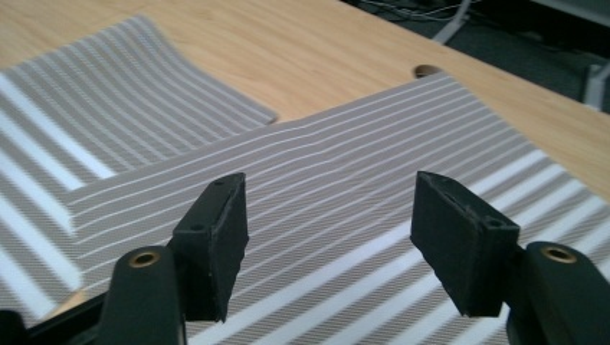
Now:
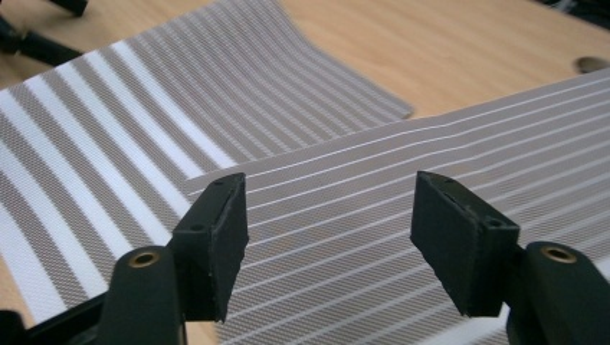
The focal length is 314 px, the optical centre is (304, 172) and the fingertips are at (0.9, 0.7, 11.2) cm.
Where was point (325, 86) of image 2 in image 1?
[202, 101]
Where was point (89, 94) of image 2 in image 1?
out of view
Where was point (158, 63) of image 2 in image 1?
[40, 91]
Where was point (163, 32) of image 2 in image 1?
[43, 62]
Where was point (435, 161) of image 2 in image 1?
[289, 157]
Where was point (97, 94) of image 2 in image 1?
out of view
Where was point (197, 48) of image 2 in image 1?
[80, 74]
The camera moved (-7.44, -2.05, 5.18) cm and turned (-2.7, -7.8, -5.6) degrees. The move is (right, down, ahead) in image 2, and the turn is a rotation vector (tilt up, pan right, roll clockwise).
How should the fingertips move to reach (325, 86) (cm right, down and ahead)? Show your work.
Match in image 1: (202, 101)
Lens distortion: small
Corrected for the turn = (202, 101) rotated by (2.7, 7.8, 5.6) degrees = (254, 80)
Parallax in x = 254 - 325 = -71 px
Pixels from centre = 254 - 304 = -50 px
Depth = (focal length * move right - pixels from centre * move ahead) / parallax = (314 * (-7.44) - (-50) * 5.18) / (-71) = (-2336.16 - (-259)) / (-71) = -2077.16 / (-71) = 29.3 cm
Right of the camera = (x - centre x) * depth / focal length = (325 - 304) * 29.3 / 314 = 2.0 cm
Down from the camera = (y - centre y) * depth / focal length = (86 - 172) * 29.3 / 314 = -8.0 cm
Offset = (right, down, depth) - fingertips = (2.0, -8.0, 29.3) - (0.9, 0.7, 11.2) = (1.1, -8.7, 18.1) cm
Between the fingers? no
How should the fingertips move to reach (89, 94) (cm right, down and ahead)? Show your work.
Match in image 1: out of view, so can't triangulate
Depth by eye ≈ 25.1 cm
Right of the camera ≈ -17.4 cm
Down from the camera ≈ -6.3 cm
Offset = (right, down, depth) - fingertips = (-17.4, -6.3, 25.1) - (0.9, 0.7, 11.2) = (-18.3, -7.0, 13.9) cm
Between the fingers? no
